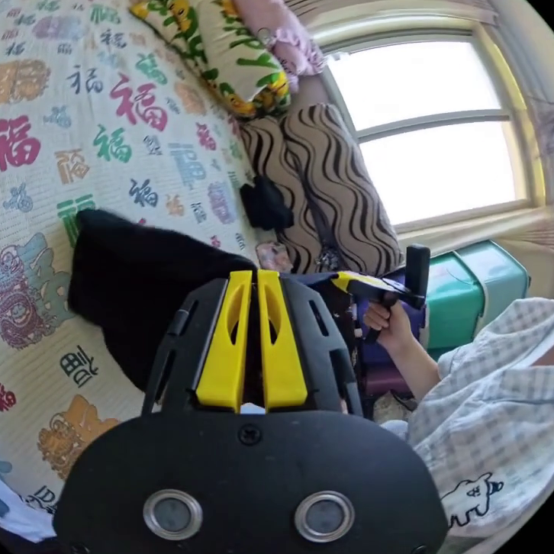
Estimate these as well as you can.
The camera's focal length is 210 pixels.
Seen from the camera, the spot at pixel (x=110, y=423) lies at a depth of 29.4 centimetres.
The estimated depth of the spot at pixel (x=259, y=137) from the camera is 104.2 centimetres.
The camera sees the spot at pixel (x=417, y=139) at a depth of 122.2 centimetres.
